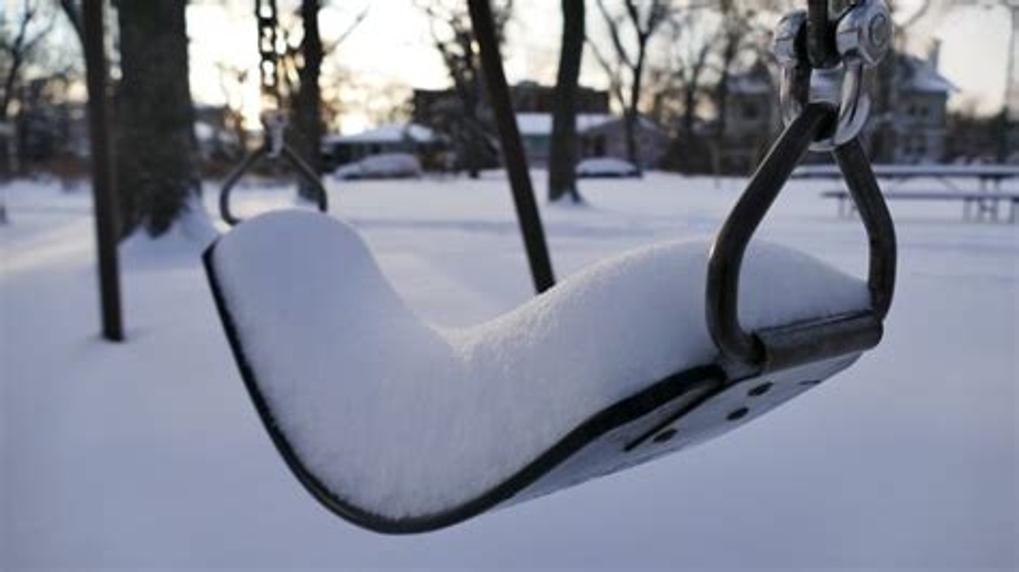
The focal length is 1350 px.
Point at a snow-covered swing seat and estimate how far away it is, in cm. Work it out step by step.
Position in the image: (527, 360)
Opposite edges: (250, 392), (882, 315)
Apparent size = sqrt((882 - 250)^2 + (392 - 315)^2) = 637 px
Real size ≈ 41.1 cm
Distance from the camera = focal length * real size / apparent size = 1350 * 41.1 / 637 = 87.1 cm
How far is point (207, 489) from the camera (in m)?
0.905
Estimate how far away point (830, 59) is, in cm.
85.8
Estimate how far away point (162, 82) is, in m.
1.116
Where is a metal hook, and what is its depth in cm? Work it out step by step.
Position in the image: (742, 233)
Opposite edges: (766, 370), (835, 110)
Apparent size = sqrt((835 - 766)^2 + (370 - 110)^2) = 269 px
Real size ≈ 17.1 cm
Distance from the camera = focal length * real size / apparent size = 1350 * 17.1 / 269 = 85.8 cm
